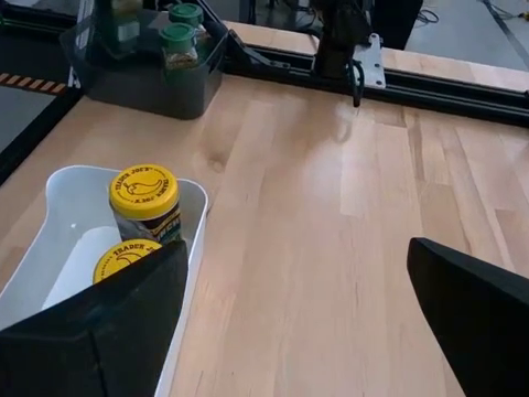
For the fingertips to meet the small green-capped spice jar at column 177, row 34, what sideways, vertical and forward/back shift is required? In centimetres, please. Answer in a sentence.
From the current fingertip position, the small green-capped spice jar at column 177, row 34 is reached by moving 10.8 centimetres left, 8.8 centimetres up and 37.4 centimetres forward.

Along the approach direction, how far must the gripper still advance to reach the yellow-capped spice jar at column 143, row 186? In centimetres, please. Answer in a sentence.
For the fingertips to be even with the yellow-capped spice jar at column 143, row 186, the arm must advance 15.0 centimetres.

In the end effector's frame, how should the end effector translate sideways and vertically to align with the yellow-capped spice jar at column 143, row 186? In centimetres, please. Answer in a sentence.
The sideways and vertical offset from the gripper's axis to the yellow-capped spice jar at column 143, row 186 is 9.4 centimetres left and 2.8 centimetres down.

